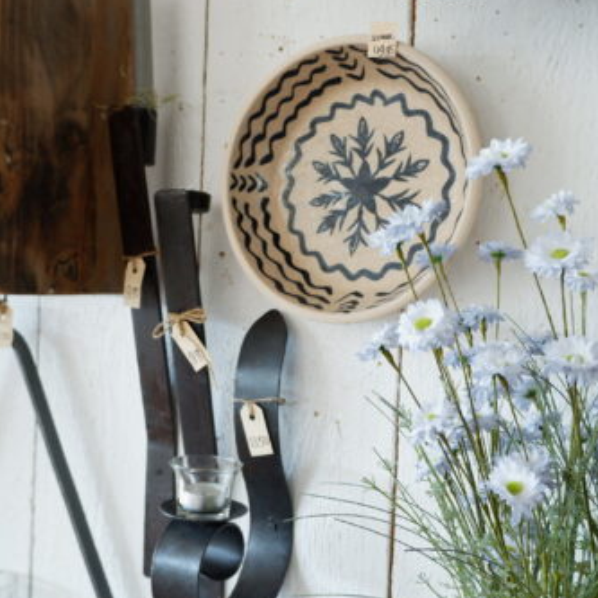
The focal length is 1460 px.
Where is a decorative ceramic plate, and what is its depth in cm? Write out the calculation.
Position in the image: (347, 175)
Edge pixels: (282, 300), (412, 49)
Span in pixels = √((412 − 282)² + (300 − 49)²) = 283 px
Physical span ≈ 24.4 cm
Depth = focal length × physical span / span in pixels = 1460 × 24.4 / 283 = 125.9 cm
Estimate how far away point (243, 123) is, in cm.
127.4
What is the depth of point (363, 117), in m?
1.257
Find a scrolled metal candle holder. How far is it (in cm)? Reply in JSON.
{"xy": [223, 541], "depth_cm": 124.6}
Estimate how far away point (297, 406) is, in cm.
129.2
